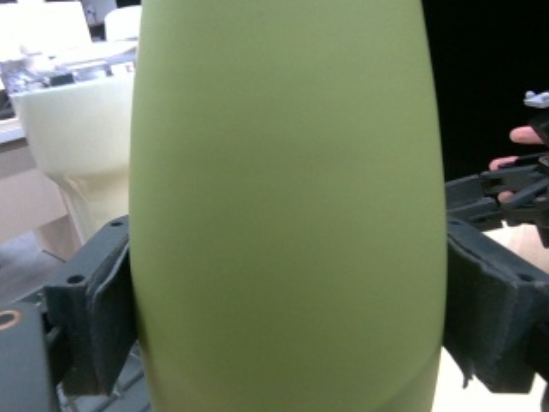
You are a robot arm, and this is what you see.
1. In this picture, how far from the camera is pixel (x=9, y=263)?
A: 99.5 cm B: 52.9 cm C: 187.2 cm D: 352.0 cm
C
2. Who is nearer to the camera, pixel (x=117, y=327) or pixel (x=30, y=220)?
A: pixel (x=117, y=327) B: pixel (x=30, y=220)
A
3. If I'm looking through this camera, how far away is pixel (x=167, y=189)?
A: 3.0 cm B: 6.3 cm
B
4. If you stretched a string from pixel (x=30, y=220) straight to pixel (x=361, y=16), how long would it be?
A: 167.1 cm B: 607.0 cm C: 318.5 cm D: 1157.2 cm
A
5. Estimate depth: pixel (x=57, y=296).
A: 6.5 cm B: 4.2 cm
A
